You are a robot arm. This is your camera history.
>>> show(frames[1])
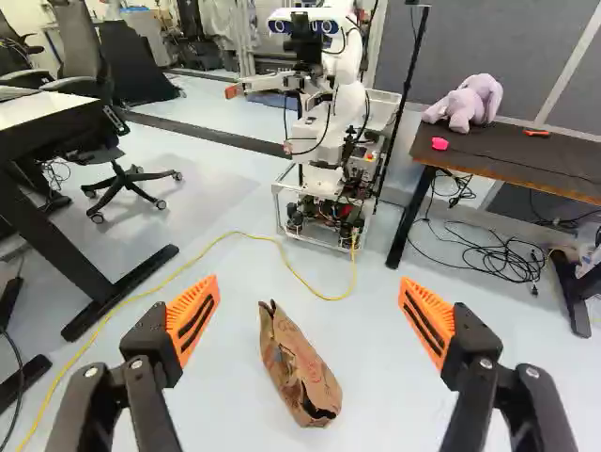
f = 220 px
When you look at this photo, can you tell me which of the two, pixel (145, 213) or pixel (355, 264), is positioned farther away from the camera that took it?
pixel (145, 213)
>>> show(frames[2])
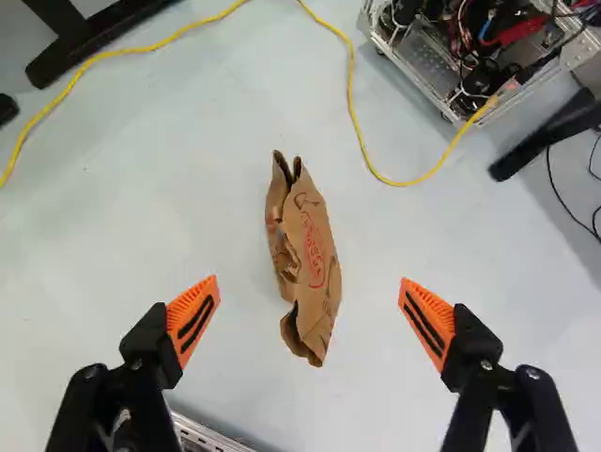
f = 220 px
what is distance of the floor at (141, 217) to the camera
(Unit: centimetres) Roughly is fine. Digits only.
67
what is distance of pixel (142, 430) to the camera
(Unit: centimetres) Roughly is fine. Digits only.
8
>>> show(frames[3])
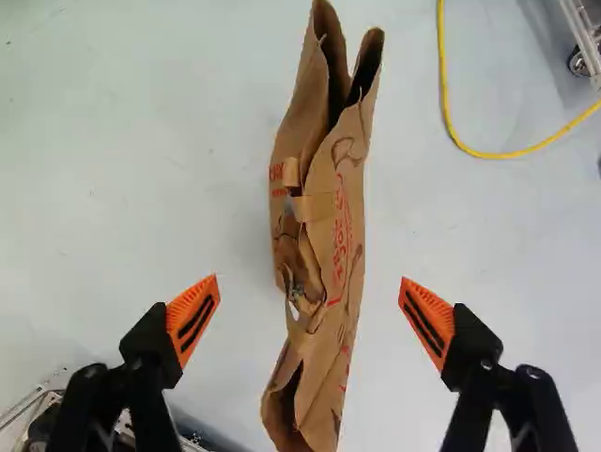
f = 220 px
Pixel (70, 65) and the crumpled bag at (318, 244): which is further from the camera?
pixel (70, 65)
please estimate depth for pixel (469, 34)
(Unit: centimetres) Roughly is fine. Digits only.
44
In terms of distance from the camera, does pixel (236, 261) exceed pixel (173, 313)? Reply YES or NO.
YES.
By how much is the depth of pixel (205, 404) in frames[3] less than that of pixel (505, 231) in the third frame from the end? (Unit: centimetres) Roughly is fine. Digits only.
90
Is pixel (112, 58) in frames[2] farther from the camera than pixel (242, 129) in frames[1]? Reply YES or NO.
NO.
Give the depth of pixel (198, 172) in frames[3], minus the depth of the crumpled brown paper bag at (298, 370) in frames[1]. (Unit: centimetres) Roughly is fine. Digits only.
-14
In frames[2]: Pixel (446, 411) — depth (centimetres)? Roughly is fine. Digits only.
70
